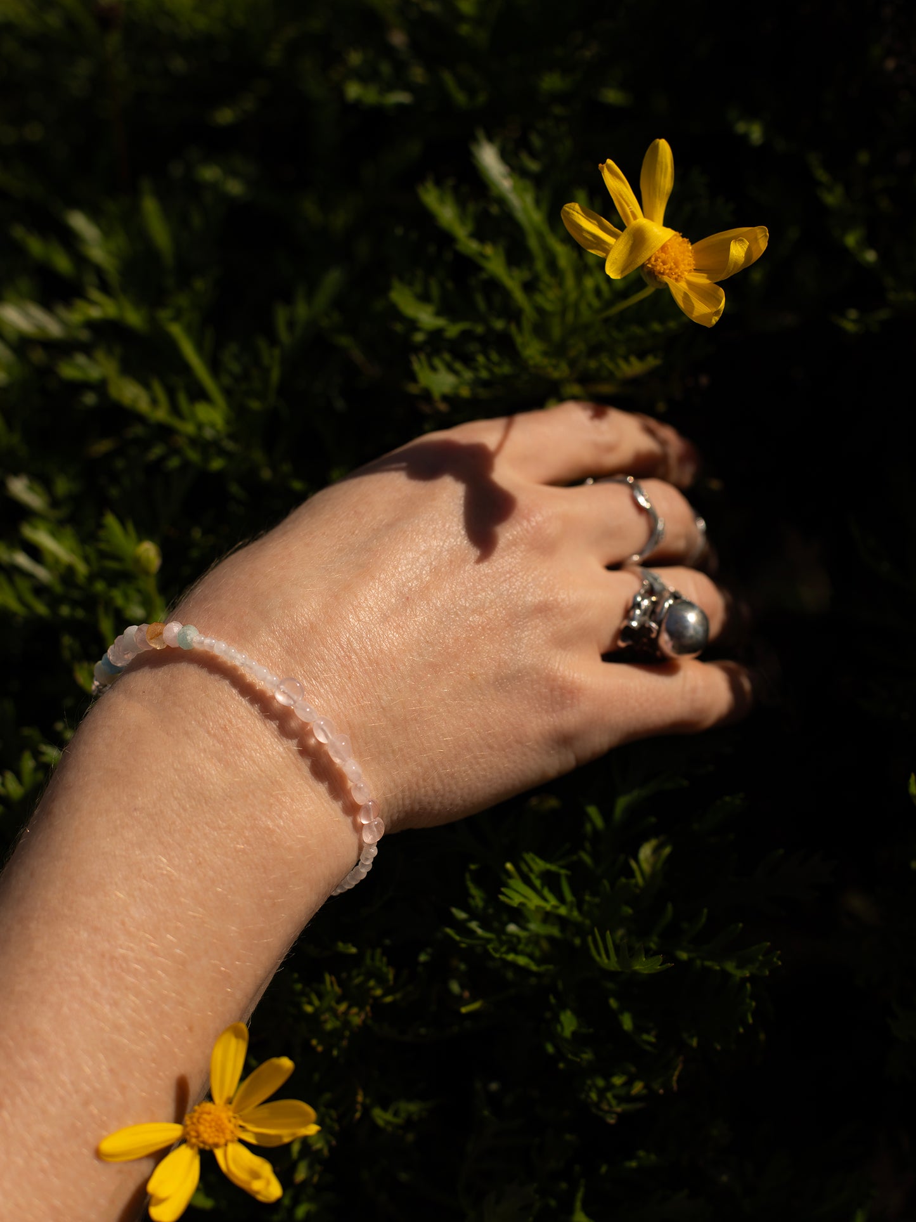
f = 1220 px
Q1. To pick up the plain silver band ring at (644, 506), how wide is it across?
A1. Approximately 1.7 cm

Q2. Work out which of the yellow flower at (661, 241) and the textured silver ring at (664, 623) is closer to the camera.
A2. The yellow flower

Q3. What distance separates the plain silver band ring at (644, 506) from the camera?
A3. Approximately 25.6 cm

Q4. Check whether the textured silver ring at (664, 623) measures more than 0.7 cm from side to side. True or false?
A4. True

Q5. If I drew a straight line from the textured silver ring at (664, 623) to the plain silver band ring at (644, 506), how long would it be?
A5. Approximately 2.7 cm

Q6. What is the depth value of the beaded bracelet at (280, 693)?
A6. Approximately 21.4 cm

